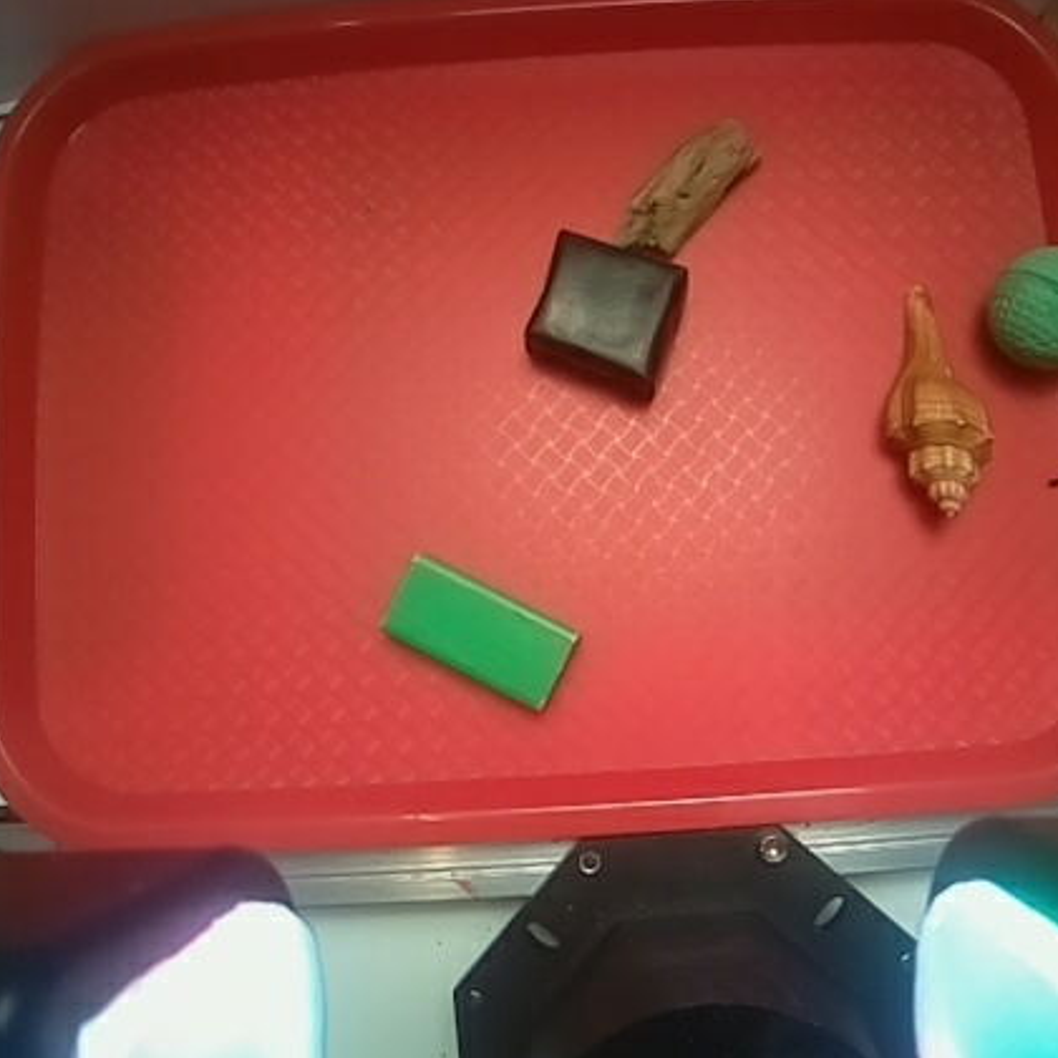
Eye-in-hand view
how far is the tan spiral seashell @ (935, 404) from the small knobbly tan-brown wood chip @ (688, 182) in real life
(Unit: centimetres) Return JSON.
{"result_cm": 11.6}
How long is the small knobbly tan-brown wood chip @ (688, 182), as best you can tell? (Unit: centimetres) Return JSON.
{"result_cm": 5.6}
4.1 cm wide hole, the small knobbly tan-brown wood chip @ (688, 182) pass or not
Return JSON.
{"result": true}
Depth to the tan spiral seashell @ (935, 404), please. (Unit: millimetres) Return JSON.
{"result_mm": 270}
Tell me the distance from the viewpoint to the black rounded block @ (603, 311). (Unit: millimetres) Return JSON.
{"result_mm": 281}
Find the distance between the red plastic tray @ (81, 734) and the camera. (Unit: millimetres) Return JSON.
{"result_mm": 289}
